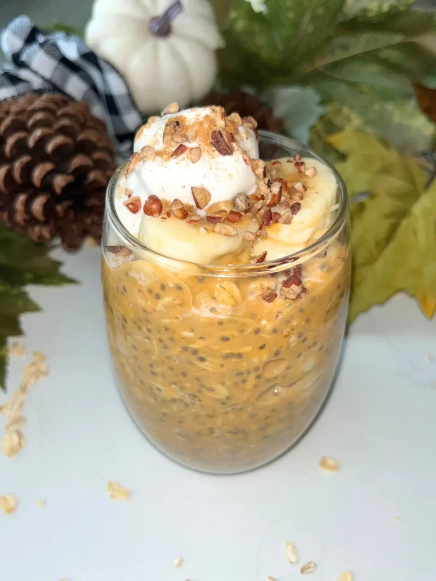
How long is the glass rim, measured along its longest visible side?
About 7.0 cm.
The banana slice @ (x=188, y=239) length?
About 2.9 cm.
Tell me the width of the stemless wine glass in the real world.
About 8.2 cm.
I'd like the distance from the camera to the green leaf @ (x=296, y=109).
About 43.9 cm.
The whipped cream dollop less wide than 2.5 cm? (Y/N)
N.
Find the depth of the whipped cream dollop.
About 27.1 cm.
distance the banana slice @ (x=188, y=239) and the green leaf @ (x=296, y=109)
About 20.0 cm.
